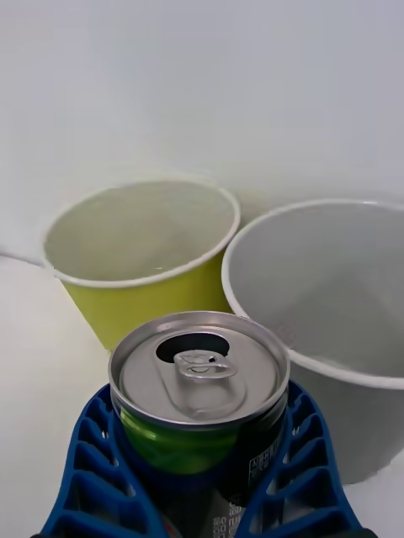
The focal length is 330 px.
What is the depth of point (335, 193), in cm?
33.7
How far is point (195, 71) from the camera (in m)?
0.32
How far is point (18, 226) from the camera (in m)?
0.66
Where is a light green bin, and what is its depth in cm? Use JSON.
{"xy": [143, 253], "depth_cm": 46.1}
